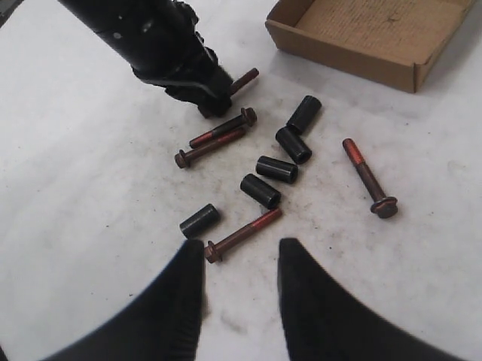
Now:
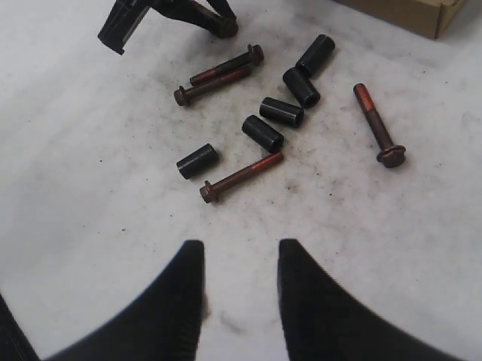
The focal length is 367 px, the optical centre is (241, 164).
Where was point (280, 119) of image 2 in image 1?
[276, 176]
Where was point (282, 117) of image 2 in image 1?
[278, 174]
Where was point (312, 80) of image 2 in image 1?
[303, 137]
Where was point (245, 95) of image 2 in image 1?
[242, 155]
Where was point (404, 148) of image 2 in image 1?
[395, 199]
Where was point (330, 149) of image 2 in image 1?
[325, 202]
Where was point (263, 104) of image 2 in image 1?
[259, 163]
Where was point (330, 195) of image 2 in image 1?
[330, 248]
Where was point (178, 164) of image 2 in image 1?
[181, 225]
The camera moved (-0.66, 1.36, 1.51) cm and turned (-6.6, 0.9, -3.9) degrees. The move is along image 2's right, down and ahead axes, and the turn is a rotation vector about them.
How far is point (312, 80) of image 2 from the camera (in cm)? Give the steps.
In image 1: (303, 137)
Lens distortion: small
Corrected for the turn = (303, 137) rotated by (6.6, -0.9, 3.9) degrees = (301, 98)
Shift in y = 98 - 80 = 18 px
Pixels from centre = 98 - 164 = -66 px
Depth = (focal length * move down - pixels from centre * move ahead) / shift = (367 * 1.36 - (-66) * 1.51) / 18 = (499.12 - (-99.66)) / 18 = 598.78 / 18 = 33.3 cm
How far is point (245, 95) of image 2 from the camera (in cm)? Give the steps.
In image 1: (242, 155)
Lens distortion: small
Corrected for the turn = (242, 155) rotated by (6.6, -0.9, 3.9) degrees = (238, 112)
Shift in y = 112 - 95 = 17 px
Pixels from centre = 112 - 164 = -52 px
Depth = (focal length * move down - pixels from centre * move ahead) / shift = (367 * 1.36 - (-52) * 1.51) / 17 = (499.12 - (-78.52)) / 17 = 577.64 / 17 = 34.0 cm
